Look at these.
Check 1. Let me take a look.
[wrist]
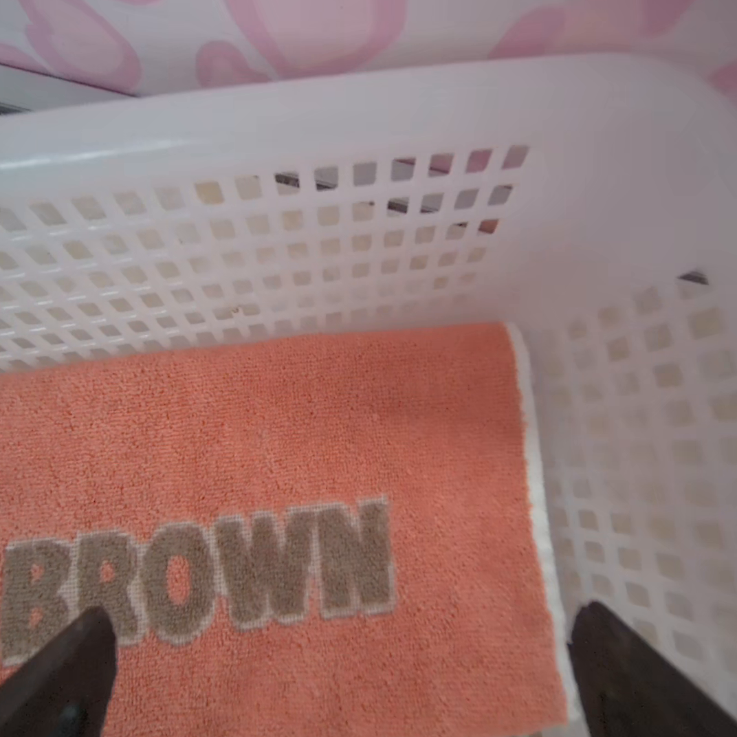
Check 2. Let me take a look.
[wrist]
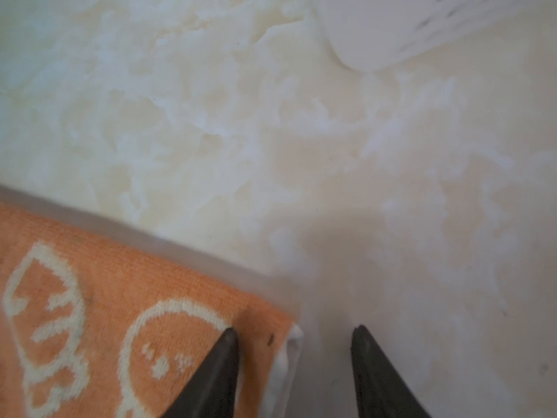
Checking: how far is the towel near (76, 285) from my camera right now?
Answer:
4.1 in.
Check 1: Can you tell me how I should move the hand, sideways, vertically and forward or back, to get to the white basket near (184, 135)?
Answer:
1.4 in to the left, 3.3 in up and 2.4 in forward in the gripper frame.
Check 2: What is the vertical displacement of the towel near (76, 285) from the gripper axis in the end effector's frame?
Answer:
Looks like 0.4 in up.
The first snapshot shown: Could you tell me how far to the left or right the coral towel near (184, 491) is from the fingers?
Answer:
I'd say 2.3 in to the left.
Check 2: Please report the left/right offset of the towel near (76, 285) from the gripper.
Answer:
Something like 3.5 in to the left.
